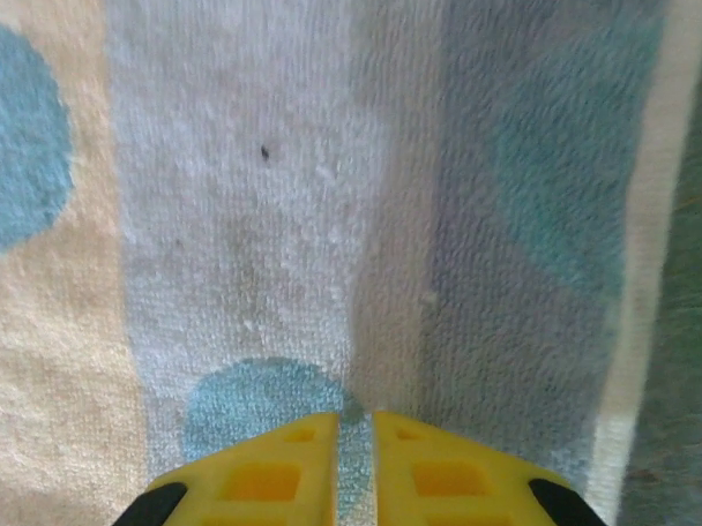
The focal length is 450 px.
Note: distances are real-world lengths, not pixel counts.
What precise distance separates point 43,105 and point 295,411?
0.086 m

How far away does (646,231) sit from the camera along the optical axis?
0.082 m

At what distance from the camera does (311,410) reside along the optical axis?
0.102m

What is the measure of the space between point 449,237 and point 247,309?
46 mm

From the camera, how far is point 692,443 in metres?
0.091

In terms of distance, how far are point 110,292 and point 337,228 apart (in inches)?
2.19

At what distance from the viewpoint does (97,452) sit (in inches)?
4.53

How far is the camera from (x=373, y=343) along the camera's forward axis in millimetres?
96

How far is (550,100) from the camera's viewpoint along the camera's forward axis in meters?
0.080

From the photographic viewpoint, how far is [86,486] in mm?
118

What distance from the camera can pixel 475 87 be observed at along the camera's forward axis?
0.081 metres

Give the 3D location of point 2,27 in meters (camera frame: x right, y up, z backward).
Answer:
(-0.071, 0.048, -0.092)

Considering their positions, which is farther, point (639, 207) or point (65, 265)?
point (65, 265)

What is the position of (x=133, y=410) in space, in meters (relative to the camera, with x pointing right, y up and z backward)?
(-0.053, -0.036, -0.110)

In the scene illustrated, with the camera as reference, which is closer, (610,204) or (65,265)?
(610,204)

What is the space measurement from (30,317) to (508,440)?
0.115m

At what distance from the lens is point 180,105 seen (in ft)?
0.297

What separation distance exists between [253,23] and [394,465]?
0.268ft

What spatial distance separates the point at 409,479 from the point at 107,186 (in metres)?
0.084

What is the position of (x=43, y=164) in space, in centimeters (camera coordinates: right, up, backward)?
(-6.7, 2.2, -9.8)
